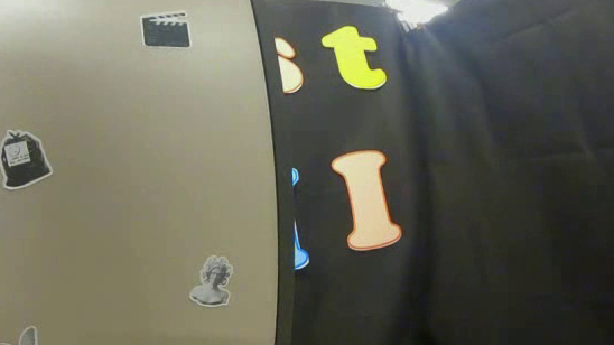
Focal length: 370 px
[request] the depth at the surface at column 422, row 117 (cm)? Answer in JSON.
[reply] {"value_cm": 112.4}
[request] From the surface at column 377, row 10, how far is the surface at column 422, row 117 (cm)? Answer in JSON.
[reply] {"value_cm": 52.1}
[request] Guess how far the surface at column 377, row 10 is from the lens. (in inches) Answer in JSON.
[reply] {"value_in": 50.1}
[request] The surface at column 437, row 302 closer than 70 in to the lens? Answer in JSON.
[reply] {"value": true}
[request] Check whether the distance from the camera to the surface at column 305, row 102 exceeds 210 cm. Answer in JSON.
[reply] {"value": false}
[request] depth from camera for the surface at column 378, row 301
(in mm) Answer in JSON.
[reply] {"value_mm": 899}
